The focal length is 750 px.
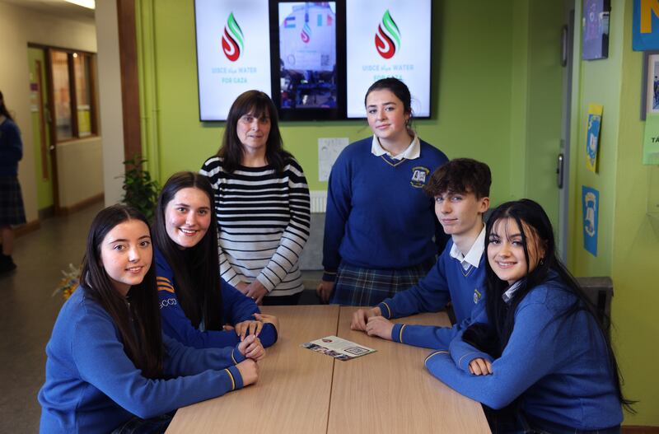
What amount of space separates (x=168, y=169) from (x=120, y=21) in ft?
3.64

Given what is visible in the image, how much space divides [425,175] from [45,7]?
24.4ft

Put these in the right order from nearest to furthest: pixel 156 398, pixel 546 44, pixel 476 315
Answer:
pixel 156 398
pixel 476 315
pixel 546 44

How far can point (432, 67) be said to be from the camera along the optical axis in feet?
17.5

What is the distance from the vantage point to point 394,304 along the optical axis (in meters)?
2.83

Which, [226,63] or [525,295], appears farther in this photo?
[226,63]

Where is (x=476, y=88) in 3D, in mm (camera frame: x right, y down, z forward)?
(1045, -914, 5344)

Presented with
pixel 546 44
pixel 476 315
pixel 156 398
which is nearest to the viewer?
pixel 156 398

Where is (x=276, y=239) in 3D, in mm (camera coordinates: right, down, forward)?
(-220, 92, 3113)

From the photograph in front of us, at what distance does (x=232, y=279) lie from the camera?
10.1ft

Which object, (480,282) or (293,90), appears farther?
(293,90)

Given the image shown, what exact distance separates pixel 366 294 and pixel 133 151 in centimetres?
304

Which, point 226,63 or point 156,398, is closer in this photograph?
point 156,398

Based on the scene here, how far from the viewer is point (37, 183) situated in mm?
9375

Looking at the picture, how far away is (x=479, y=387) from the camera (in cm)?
206

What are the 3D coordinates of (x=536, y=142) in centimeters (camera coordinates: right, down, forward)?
(139, -50, 503)

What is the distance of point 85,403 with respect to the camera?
6.79 ft

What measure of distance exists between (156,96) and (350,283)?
9.68 ft

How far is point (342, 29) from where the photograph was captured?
17.3 ft

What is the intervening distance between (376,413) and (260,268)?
1.24m

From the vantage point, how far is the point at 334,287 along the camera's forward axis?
320 centimetres

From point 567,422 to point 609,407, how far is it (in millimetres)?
122

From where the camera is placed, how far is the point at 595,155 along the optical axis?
3311 millimetres
